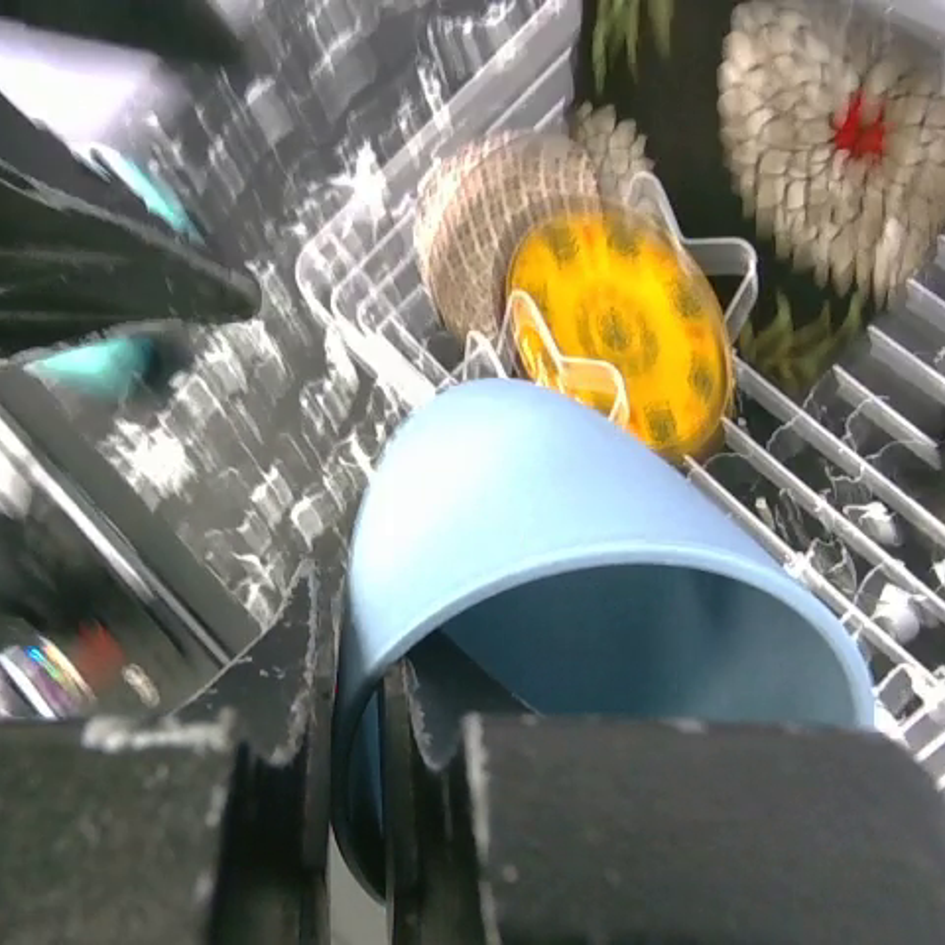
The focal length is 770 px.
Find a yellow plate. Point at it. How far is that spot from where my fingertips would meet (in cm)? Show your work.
Where the fingertips would meet: at (361, 581), depth ≈ 14.9 cm
Yellow plate: at (627, 304), depth ≈ 39.5 cm
Forward = object depth - fingertip depth = 39.5 - 14.9 = 24.6 cm
Right of the fingertips ≈ 13.4 cm
Down from the fingertips ≈ -11.0 cm
Straight-line distance = sqrt(forward^2 + right^2 + down^2) = sqrt(24.6^2 + 13.4^2 + (-11.0)^2) = 30.1 cm
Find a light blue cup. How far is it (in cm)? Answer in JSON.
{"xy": [522, 530], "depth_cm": 10.0}
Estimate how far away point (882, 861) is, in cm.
3.0
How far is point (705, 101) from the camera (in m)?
0.365
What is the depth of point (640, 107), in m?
0.396
